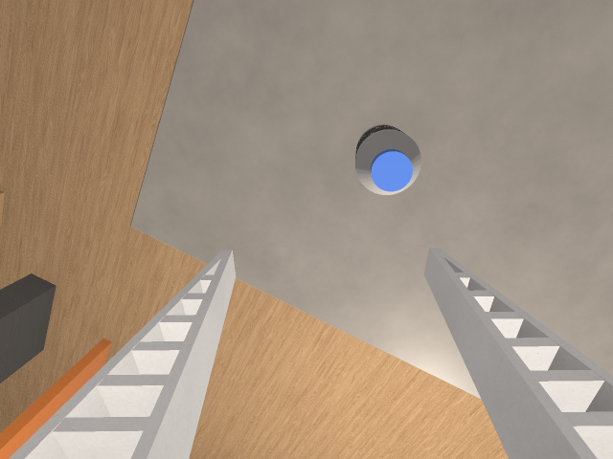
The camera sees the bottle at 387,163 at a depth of 24.8 centimeters.
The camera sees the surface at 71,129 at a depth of 139.1 centimeters.
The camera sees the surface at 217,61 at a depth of 35.2 centimeters.
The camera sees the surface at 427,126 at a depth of 34.5 centimeters.
